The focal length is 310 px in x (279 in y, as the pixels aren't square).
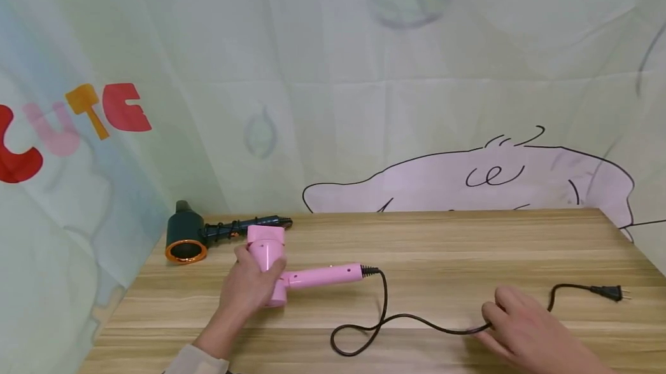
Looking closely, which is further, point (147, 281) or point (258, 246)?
point (147, 281)

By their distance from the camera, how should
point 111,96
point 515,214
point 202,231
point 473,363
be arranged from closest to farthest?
1. point 473,363
2. point 111,96
3. point 202,231
4. point 515,214

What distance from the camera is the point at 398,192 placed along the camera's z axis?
0.698 m

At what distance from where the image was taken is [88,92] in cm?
50.6

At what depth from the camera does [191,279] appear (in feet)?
1.936

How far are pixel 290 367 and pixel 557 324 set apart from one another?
371mm

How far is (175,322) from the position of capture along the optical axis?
1.694 ft

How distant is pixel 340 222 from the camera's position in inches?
27.92

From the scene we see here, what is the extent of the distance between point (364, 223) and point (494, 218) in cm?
29.4

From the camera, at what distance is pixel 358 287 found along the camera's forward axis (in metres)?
0.568

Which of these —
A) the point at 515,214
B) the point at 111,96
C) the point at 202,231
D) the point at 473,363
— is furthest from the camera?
the point at 515,214

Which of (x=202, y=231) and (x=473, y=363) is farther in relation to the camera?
(x=202, y=231)

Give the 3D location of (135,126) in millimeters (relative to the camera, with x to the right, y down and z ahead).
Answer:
(-367, -123, 577)

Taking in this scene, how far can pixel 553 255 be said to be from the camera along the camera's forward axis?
619 millimetres

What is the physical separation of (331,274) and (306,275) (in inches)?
1.62

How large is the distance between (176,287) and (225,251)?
116 millimetres

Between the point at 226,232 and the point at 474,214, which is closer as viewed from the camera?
the point at 226,232

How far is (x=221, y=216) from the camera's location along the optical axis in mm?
728

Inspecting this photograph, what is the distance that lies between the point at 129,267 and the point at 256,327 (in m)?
0.286

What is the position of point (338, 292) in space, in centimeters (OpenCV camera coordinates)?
(1.0, 21.7, 56.4)

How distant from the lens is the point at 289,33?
1.594ft

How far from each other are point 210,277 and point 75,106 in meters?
0.388

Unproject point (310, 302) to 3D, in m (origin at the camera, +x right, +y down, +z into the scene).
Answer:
(-0.041, 0.231, 0.547)
